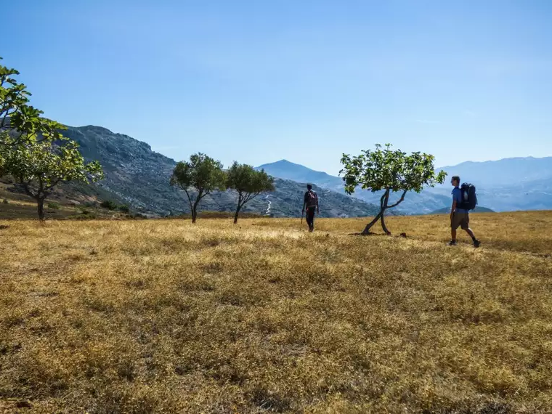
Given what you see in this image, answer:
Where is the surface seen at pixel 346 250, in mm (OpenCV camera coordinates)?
(3512, 2207, 18355)

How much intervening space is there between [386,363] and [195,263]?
29.9ft

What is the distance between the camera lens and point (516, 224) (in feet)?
148

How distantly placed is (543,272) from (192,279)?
14471mm

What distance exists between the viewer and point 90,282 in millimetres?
11818

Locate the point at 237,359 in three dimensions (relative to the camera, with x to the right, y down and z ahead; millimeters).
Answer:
(-821, 3222, 7758)

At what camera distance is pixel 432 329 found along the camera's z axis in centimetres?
953

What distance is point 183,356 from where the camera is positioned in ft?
25.6

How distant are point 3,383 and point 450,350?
29.5 feet

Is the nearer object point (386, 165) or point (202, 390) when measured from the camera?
point (202, 390)

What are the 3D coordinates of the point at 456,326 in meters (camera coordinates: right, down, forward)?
(4.81, 3.19, 9.77)

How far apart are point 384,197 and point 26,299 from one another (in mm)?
30143

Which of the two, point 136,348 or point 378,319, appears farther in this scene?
point 378,319

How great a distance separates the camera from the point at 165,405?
6227mm

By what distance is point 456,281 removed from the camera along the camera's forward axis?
44.6ft

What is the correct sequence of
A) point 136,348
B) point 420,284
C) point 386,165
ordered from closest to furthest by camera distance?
1. point 136,348
2. point 420,284
3. point 386,165

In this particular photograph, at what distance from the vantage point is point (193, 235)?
21.4 m

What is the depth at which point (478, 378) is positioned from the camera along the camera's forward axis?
7154mm

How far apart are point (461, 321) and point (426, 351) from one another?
2588 mm

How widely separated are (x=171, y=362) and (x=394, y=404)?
4.41 m

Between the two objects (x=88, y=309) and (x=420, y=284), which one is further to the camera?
(x=420, y=284)

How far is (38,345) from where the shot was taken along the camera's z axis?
7.83 m

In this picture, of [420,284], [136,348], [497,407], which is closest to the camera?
[497,407]
